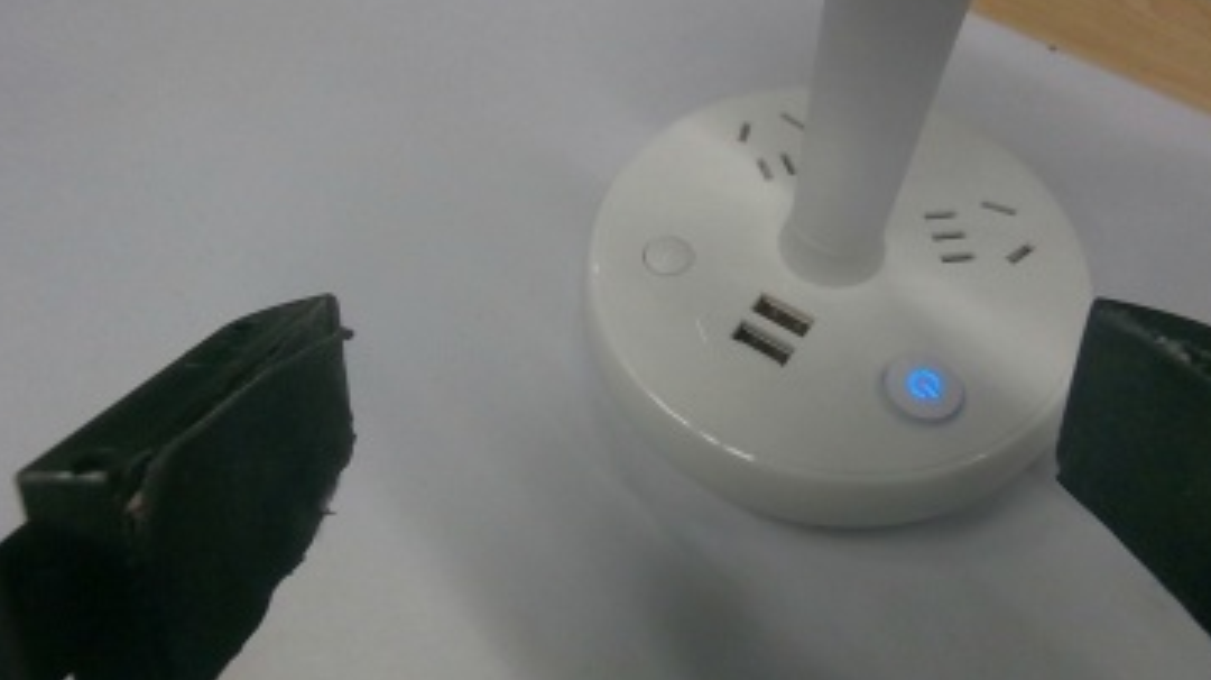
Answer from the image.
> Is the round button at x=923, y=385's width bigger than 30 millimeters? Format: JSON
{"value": false}
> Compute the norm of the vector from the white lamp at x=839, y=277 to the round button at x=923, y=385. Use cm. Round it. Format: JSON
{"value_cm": 3}
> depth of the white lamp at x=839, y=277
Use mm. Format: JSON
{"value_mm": 162}
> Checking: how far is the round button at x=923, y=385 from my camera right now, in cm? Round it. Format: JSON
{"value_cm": 15}
